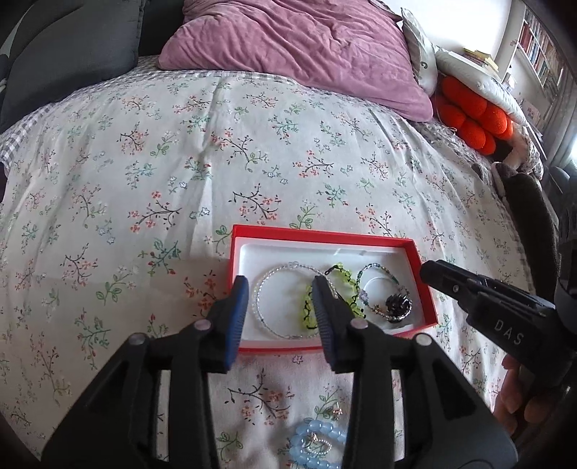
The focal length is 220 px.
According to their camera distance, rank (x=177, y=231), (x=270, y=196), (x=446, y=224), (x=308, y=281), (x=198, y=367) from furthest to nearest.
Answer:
1. (x=446, y=224)
2. (x=270, y=196)
3. (x=177, y=231)
4. (x=308, y=281)
5. (x=198, y=367)

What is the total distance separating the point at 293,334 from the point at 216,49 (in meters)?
0.565

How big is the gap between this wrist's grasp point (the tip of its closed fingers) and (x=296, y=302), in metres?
0.040

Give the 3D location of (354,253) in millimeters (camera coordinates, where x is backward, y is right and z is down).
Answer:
(-195, 70, 24)

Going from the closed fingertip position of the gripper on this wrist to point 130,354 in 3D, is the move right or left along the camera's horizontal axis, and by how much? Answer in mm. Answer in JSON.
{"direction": "left", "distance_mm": 51}

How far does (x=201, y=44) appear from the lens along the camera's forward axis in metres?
0.365

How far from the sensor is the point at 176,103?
288 mm

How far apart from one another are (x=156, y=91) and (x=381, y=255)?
428 mm

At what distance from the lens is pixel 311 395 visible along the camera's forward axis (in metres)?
0.146

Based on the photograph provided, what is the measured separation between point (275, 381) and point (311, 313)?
67 mm

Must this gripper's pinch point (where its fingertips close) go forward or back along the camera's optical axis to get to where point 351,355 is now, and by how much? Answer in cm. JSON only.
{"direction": "back", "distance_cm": 6.5}

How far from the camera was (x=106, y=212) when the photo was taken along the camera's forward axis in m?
0.193

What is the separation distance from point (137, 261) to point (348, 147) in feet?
1.078

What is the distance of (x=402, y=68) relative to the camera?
48.1cm

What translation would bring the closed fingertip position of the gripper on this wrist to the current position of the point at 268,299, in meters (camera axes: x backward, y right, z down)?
(-0.028, -0.007, 0.019)

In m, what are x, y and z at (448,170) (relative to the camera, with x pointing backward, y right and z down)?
(-0.370, 0.370, -0.123)

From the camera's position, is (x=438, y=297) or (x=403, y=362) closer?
(x=403, y=362)

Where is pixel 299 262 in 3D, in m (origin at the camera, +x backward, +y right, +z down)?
(-0.179, 0.017, 0.029)

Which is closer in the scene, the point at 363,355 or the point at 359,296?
the point at 363,355

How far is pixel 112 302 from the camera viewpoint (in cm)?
14.8

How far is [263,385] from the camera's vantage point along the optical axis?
0.146 m

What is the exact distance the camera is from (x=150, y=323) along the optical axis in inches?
5.85

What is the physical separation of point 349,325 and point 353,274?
0.115 metres

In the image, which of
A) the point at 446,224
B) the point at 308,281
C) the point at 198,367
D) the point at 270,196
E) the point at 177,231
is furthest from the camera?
the point at 446,224

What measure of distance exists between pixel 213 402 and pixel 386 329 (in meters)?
0.153

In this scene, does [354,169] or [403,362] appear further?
[354,169]

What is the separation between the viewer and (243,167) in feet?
0.879
